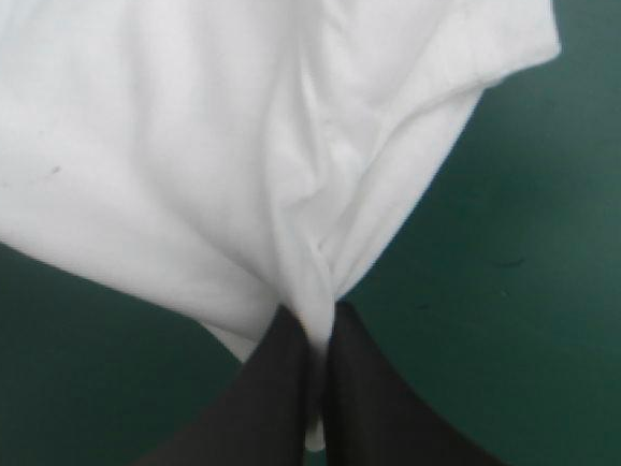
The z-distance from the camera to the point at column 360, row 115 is 14 centimeters.
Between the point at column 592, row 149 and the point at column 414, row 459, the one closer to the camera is the point at column 414, row 459.
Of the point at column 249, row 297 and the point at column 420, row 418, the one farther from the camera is the point at column 249, row 297.
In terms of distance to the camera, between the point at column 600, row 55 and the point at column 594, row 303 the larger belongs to the point at column 594, row 303.
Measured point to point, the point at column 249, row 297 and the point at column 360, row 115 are 6 centimeters apart.
